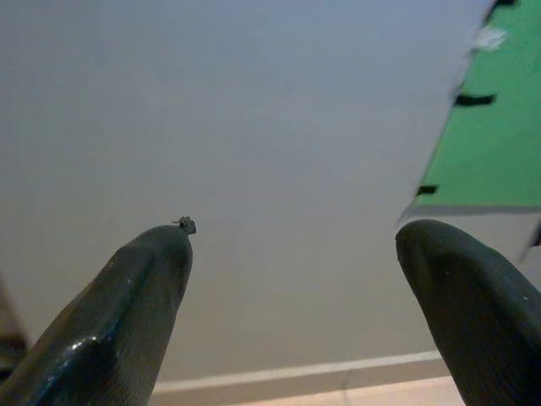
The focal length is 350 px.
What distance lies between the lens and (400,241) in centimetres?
9.7

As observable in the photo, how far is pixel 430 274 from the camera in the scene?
8.1 cm

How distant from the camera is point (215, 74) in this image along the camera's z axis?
0.412 m

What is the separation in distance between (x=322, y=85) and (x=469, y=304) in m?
0.416

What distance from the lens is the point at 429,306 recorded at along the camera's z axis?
84mm

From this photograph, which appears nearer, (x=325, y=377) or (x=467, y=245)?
(x=467, y=245)

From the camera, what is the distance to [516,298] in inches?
2.40

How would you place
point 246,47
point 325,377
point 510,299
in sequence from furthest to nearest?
point 325,377
point 246,47
point 510,299

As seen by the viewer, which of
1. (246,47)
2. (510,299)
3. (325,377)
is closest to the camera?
(510,299)

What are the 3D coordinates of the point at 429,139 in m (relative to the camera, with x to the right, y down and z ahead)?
(0.235, -0.100, 0.514)

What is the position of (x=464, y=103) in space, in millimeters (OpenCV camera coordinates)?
(274, -148, 490)

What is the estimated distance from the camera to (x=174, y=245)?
86 millimetres

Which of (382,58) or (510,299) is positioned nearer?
(510,299)

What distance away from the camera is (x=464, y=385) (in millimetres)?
73

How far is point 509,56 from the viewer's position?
1.514 feet

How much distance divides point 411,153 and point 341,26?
21.8cm

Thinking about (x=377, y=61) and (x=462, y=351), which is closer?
(x=462, y=351)

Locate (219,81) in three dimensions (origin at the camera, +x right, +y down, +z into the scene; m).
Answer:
(-0.066, -0.152, 0.417)

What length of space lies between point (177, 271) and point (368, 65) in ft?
1.413

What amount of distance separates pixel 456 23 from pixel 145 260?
500mm

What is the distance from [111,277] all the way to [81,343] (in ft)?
0.047

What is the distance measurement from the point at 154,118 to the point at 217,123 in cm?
7.8

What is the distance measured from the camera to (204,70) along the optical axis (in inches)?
16.02
